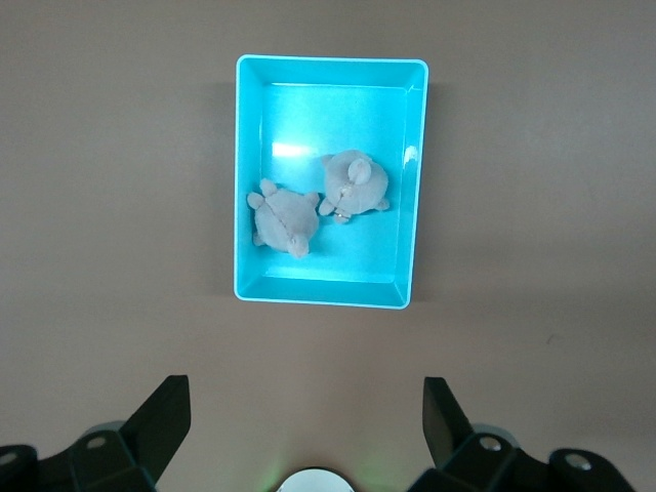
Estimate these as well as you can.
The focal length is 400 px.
So the gripper opens to 6 inches. Is the blue container at <303, 108> narrow enough for it? no
To reach the blue container at <303, 108> in this image, which way should the pale blue-grey plush toy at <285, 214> go vertically? up
